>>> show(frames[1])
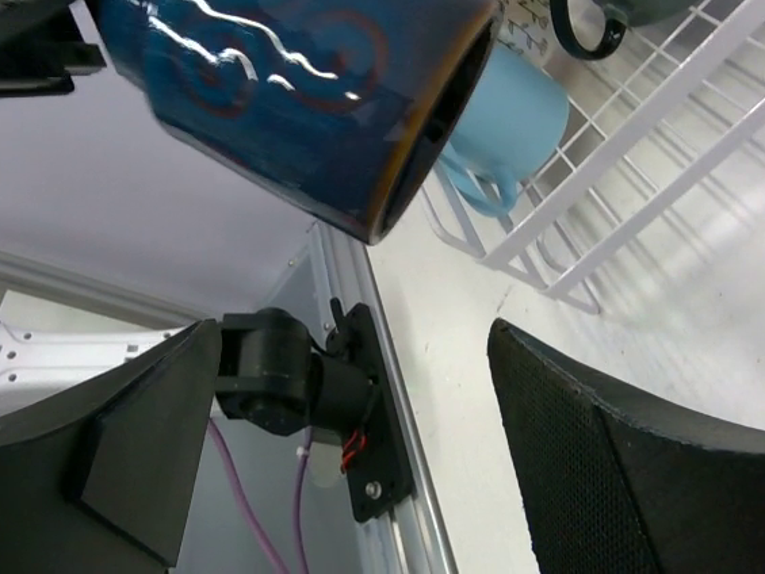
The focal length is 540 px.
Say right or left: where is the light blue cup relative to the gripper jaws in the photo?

right

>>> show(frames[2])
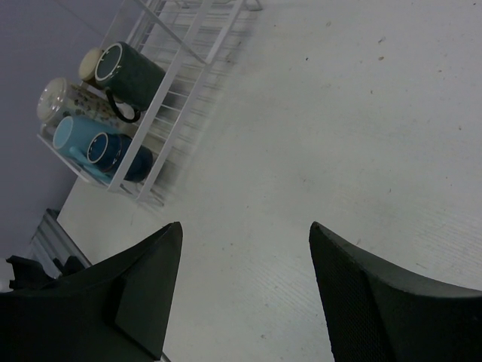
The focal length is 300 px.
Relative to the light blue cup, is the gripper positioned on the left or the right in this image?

right

